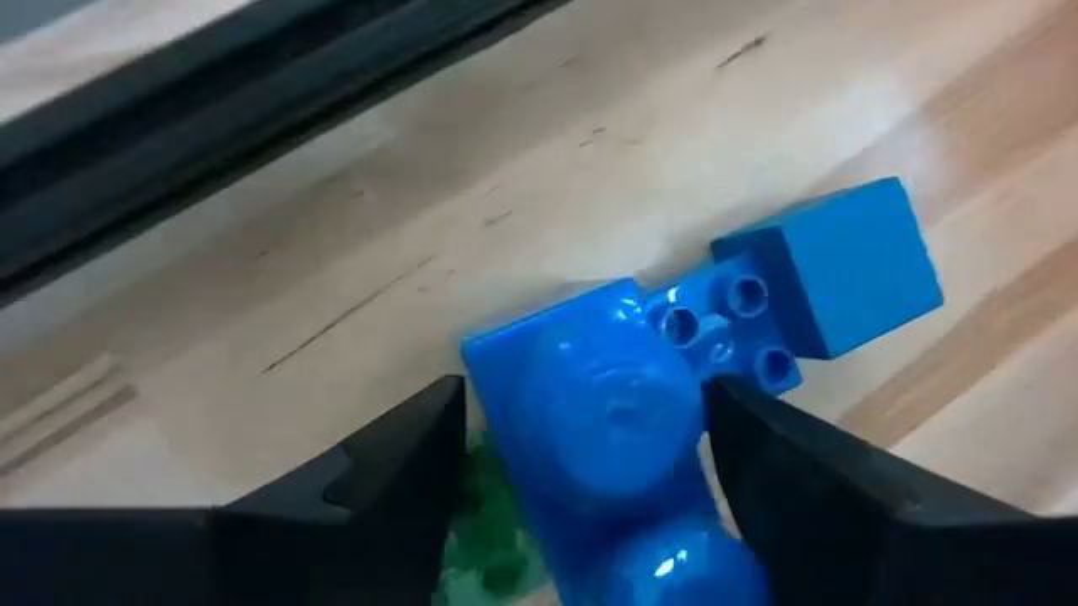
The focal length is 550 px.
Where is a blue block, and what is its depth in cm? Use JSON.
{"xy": [839, 253], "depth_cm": 10.9}
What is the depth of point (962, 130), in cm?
14.7
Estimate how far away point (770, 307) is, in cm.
11.5
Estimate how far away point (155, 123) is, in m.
0.099
